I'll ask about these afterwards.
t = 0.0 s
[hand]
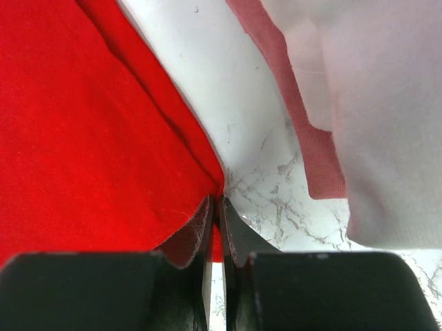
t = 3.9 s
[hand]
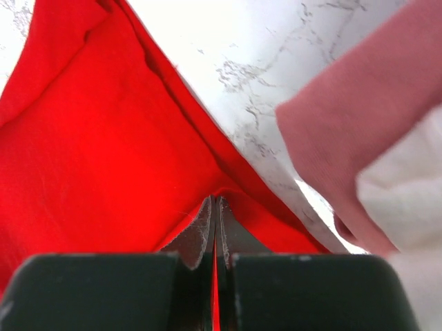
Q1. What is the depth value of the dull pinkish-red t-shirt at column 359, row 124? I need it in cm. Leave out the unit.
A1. 7.5

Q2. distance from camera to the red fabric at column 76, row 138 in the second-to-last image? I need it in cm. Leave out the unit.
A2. 16.1

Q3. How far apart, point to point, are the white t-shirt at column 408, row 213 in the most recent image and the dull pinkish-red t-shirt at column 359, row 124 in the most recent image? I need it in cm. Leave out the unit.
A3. 2.6

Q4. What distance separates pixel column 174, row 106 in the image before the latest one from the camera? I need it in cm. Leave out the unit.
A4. 14.1

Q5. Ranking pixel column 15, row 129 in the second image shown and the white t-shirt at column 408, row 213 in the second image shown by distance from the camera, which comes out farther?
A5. pixel column 15, row 129 in the second image shown

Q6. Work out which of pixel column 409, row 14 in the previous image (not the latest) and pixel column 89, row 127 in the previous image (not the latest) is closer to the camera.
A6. pixel column 409, row 14 in the previous image (not the latest)

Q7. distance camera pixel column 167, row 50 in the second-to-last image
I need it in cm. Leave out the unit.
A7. 13.4

